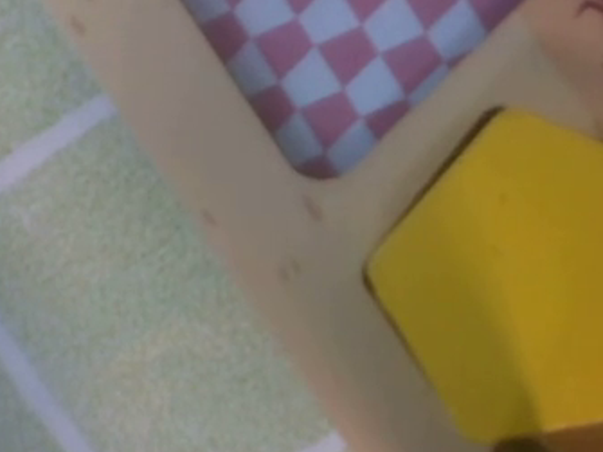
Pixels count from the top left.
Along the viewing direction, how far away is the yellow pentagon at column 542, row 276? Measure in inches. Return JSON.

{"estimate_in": 4.8}

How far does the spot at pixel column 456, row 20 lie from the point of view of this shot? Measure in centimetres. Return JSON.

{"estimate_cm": 12.7}

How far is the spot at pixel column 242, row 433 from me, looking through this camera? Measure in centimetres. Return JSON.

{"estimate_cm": 13.3}

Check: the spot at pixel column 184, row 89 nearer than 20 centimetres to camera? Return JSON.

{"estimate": true}

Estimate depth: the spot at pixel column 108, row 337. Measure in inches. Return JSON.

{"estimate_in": 5.3}

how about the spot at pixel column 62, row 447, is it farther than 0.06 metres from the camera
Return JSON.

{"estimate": true}

